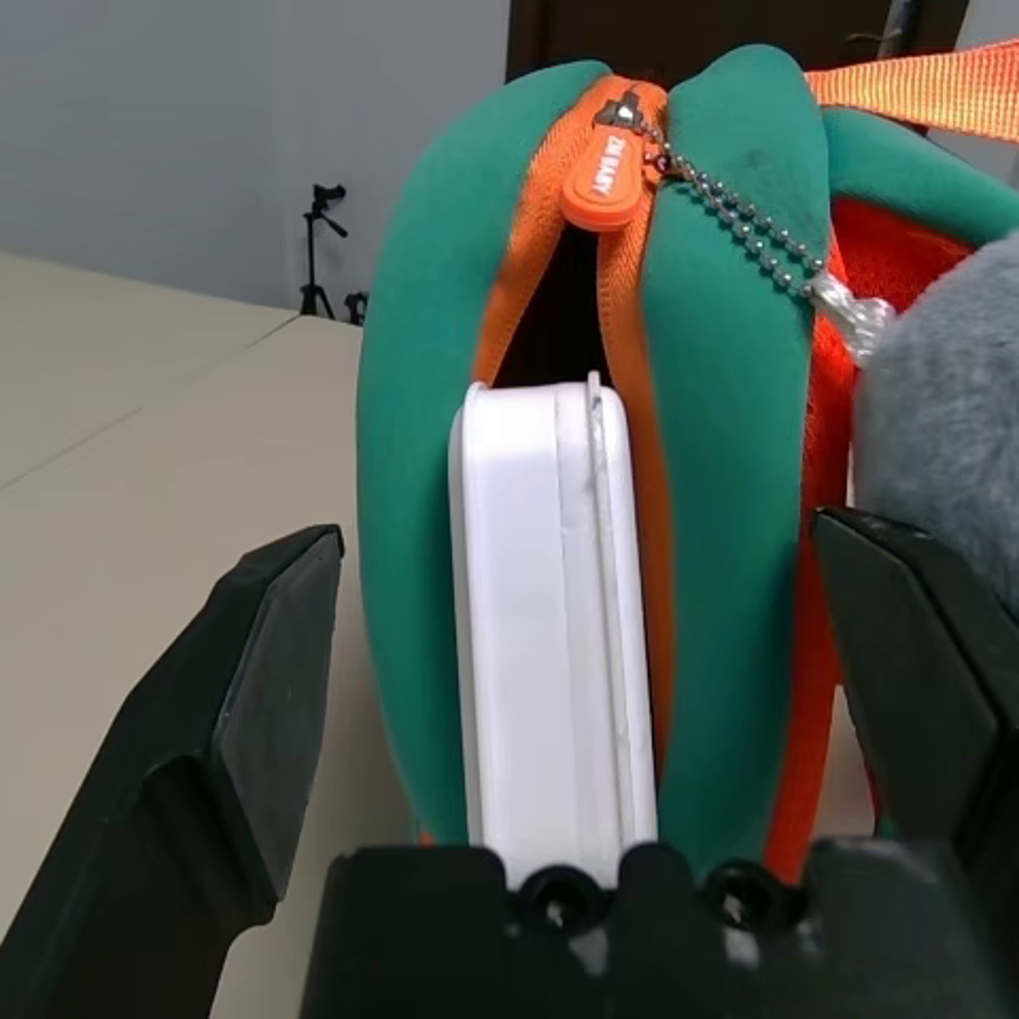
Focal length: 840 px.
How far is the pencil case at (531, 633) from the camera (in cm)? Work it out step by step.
Physical size ≈ 2.8 cm
Edge pixels: (457, 639), (641, 626)
Size in pixels = sqrt((641 - 457)^2 + (639 - 626)^2) = 184 px
Distance = focal length * physical size / size in pixels = 840 * 2.8 / 184 = 12.8 cm
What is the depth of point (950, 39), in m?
1.875
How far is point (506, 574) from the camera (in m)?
0.128
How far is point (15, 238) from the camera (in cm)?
162.7
